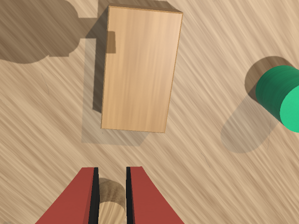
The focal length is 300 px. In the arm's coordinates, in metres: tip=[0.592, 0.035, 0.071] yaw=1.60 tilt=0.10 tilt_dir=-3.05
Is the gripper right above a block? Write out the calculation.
Block: pixel (139, 66)
Going straight down, the gripper lands at: (116, 80)
Error right in the picture: about 0.016 m
Error up in the picture: about 0.011 m
Picture right, in the arm's axes = (cos(yaw), sin(yaw)) = (cos(1.60), sin(1.60)) = (-0.029, 1.000)
Picture up, in the arm's axes = (-sin(yaw), cos(yaw)) = (-1.000, -0.029)
Move = error right * picture right + error up * picture up = 0.016 * (-0.029, 1.000) + 0.011 * (-1.000, -0.029) = (-0.011, 0.016) m
Target = tip + move = (0.592, 0.035) + (-0.011, 0.016) = (0.581, 0.051) m
Distance to move = sqrt((-0.011)^2 + 0.016^2) = 0.019 m
Lined up (within 0.02 m)? 0.019 < 0.02, so yes
